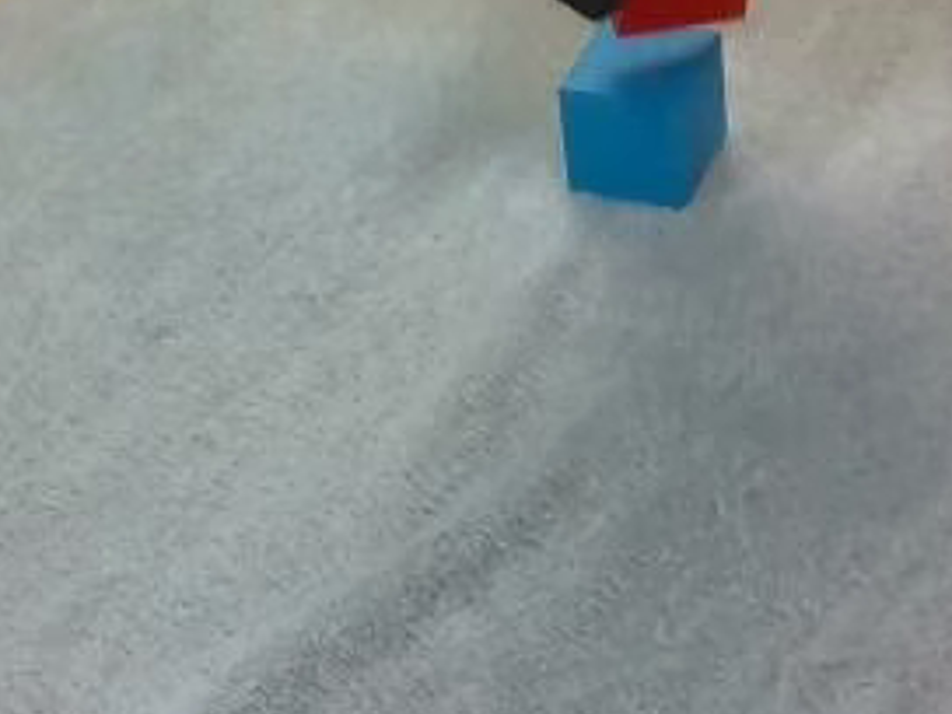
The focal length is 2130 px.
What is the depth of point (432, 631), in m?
0.515
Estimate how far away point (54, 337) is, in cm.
61.0
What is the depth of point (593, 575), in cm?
52.3
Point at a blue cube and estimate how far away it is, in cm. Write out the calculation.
Pixel: (645, 96)
Opposite edges: (560, 109), (724, 121)
Apparent span = sqrt((724 - 560)**2 + (121 - 109)**2) = 164 px
Real span ~ 5.0 cm
Depth = focal length * real span / apparent span = 2130 * 5.0 / 164 = 64.9 cm
